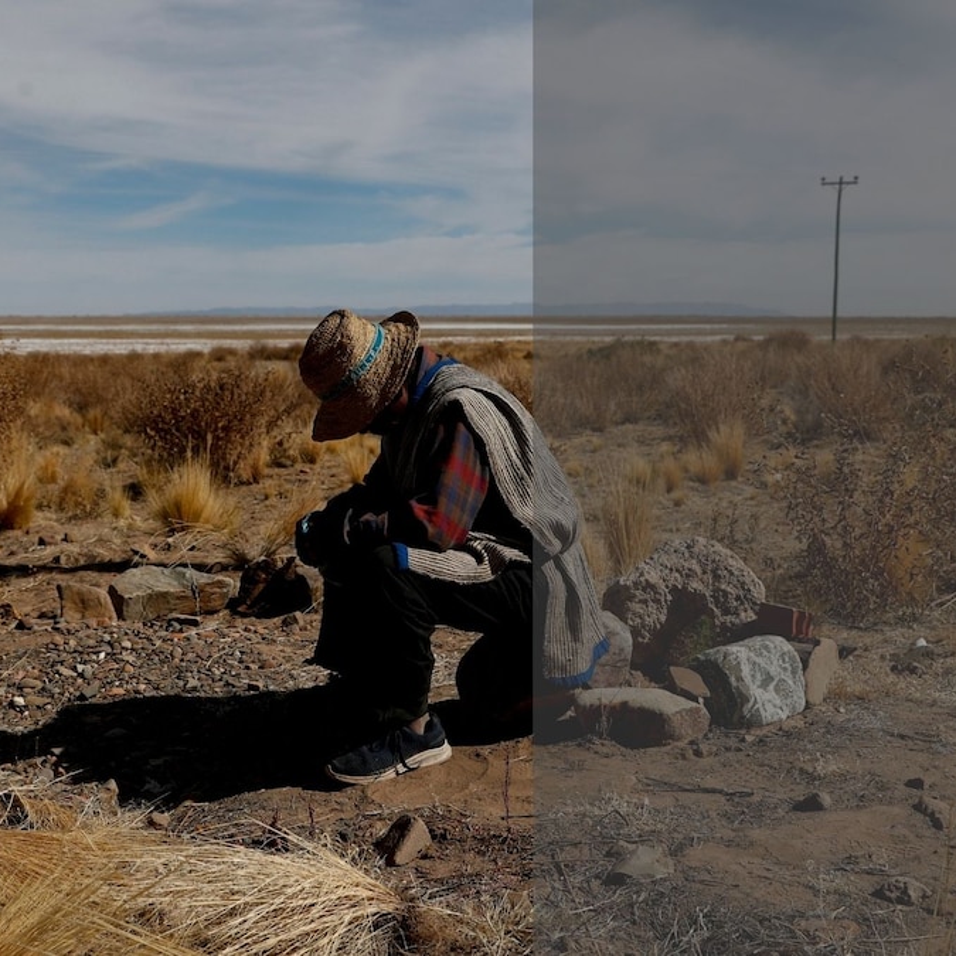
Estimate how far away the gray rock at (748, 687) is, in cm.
368.6
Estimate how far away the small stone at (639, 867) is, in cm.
285.5
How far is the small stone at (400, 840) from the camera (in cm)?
328.3
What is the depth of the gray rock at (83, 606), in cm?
571.5
